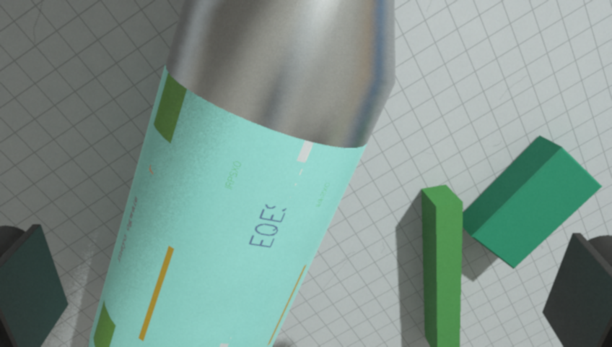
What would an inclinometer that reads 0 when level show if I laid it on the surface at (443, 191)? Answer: 90°
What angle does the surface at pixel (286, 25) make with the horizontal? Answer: 28°
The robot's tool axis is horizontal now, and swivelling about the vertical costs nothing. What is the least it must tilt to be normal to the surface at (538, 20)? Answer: 90°
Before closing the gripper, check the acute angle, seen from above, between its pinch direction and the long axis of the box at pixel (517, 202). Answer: 52°
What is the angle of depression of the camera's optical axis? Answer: 66°
